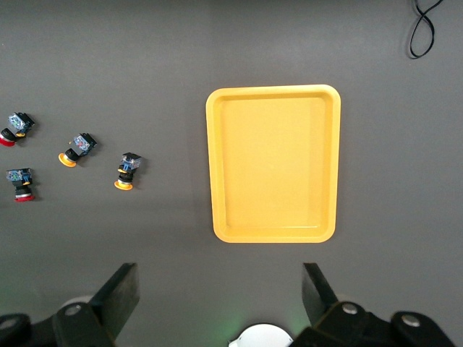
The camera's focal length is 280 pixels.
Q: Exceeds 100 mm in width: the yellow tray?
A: yes
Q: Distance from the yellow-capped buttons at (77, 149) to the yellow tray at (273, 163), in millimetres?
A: ~436 mm
